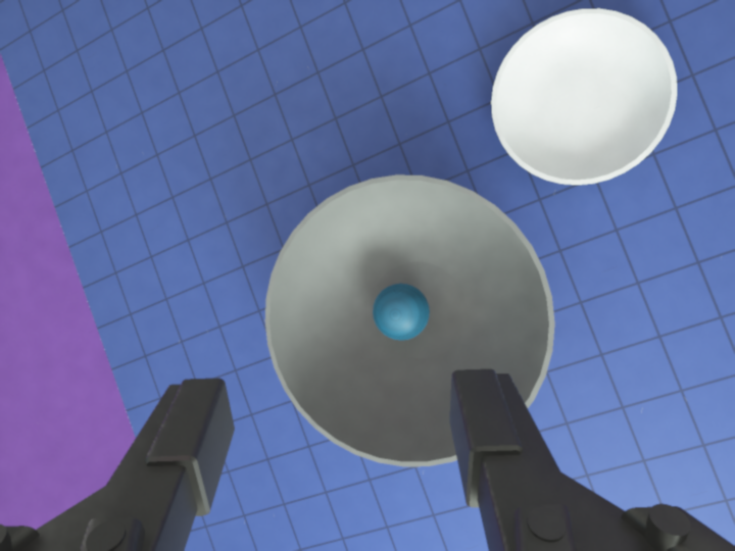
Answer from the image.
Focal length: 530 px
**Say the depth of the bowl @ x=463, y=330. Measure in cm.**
37.8 cm, roughly.

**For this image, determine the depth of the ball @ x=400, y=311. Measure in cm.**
That's 34.8 cm.

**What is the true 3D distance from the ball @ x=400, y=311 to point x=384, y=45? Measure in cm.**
I'd say 19.7 cm.

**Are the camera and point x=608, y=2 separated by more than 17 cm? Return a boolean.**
True

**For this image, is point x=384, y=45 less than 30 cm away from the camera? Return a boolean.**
False

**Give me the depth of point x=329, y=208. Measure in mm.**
That's 335 mm.

